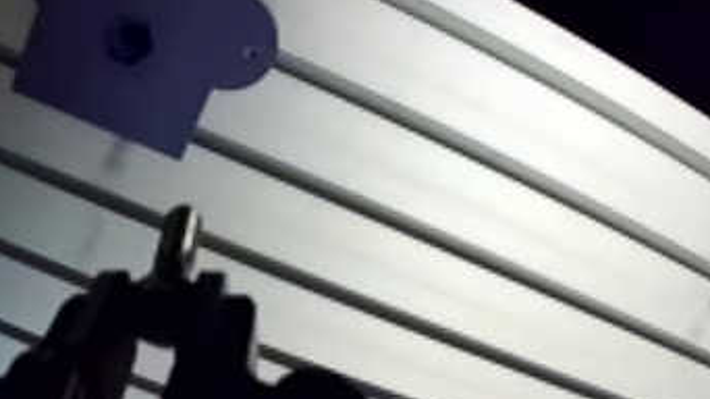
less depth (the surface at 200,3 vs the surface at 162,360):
surface at 200,3
